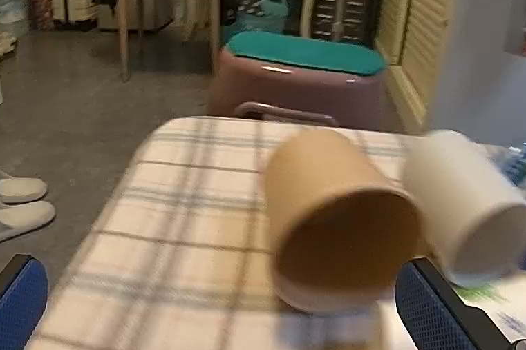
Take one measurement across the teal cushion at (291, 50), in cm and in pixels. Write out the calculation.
Real size ≈ 31.2 cm
Edge pixels: (229, 42), (385, 64)
Size in the image = sqrt((385 - 229)^2 + (64 - 42)^2) = 158 px
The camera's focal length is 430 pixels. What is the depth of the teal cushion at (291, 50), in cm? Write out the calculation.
Distance from the camera = focal length * real size / size in the image = 430 * 31.2 / 158 = 84.9 cm
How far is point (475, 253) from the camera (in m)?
0.170
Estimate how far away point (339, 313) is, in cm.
22.5
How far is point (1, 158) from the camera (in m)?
1.282
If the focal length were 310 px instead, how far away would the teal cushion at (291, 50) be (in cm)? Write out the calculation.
Distance from the camera = focal length * real size / size in the image = 310 * 31.2 / 158 = 61.2 cm
